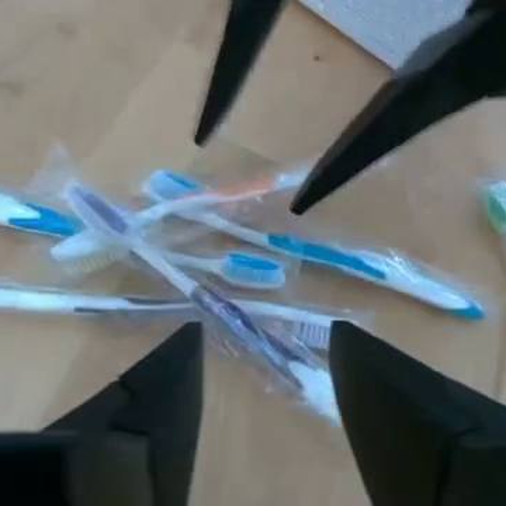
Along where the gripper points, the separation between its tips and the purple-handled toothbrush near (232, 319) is 8.9 centimetres.
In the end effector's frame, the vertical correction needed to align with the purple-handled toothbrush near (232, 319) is 4.2 centimetres down.
